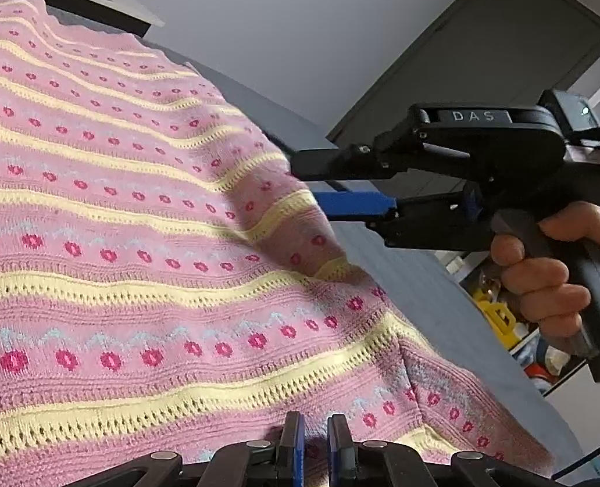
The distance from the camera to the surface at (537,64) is seven feet.
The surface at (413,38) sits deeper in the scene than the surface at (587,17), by two feet.
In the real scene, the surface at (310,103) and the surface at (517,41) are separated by four feet, point to point.
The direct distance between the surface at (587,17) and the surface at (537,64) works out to two feet.
